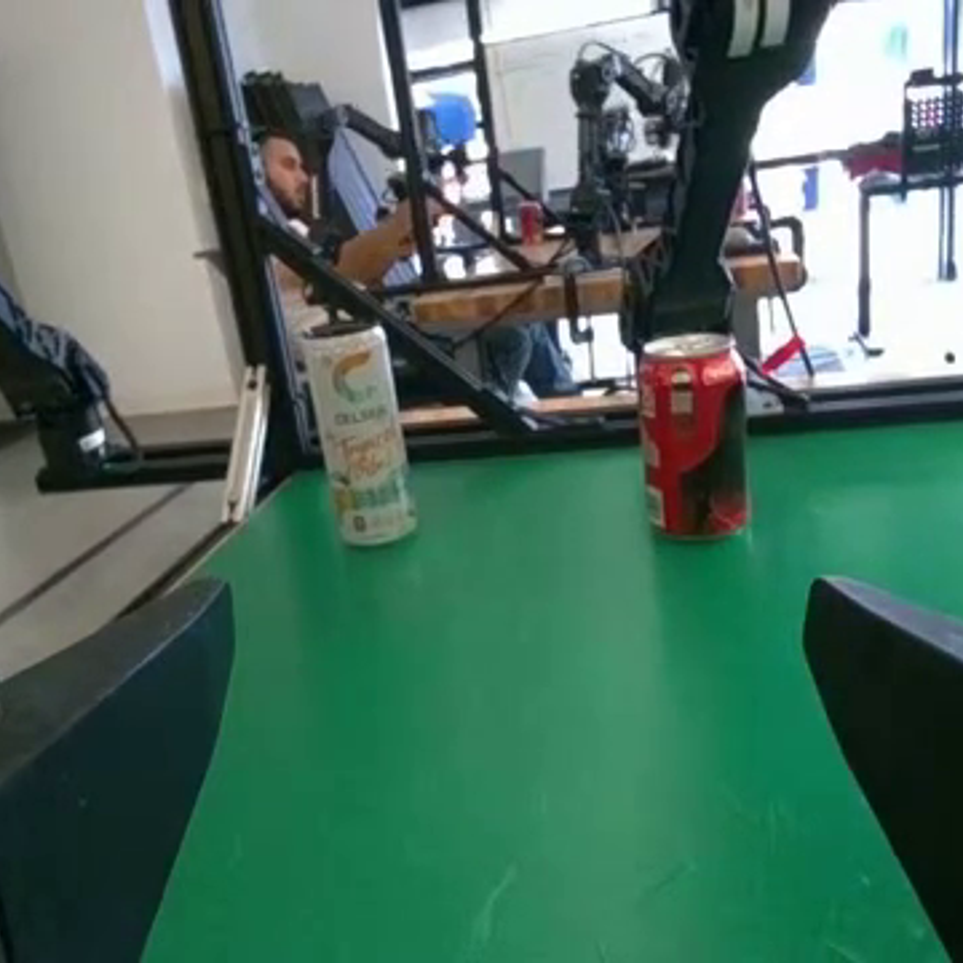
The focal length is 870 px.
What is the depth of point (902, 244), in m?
3.549
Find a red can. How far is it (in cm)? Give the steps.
Location: (691, 373)
Edges: (691, 335), (695, 536)
Size in the image = √((695 - 691)² + (536 - 335)²) = 201 px
Actual size ≈ 12.8 cm
Distance = focal length · actual size / size in the image = 870 · 12.8 / 201 = 55.4 cm
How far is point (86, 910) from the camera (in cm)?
7.3
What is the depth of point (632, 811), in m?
0.344
